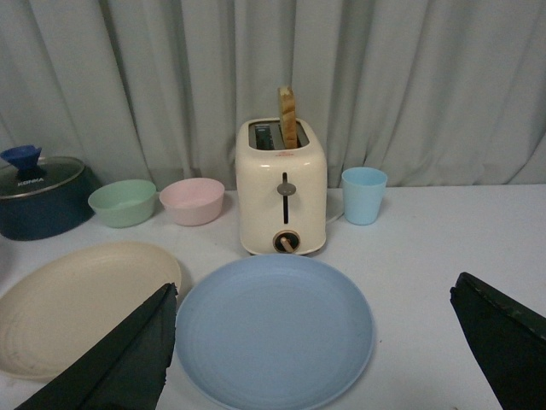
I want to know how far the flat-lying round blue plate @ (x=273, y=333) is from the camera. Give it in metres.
Approx. 0.400 m
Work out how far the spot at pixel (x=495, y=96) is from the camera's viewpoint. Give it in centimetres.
Approx. 60.6 cm
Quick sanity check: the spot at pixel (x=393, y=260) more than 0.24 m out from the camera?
Yes
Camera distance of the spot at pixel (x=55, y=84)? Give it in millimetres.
Approx. 585 mm
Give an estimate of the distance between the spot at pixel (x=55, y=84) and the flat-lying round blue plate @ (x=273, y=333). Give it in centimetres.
Approx. 55.7 cm
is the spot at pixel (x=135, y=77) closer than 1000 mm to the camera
Yes
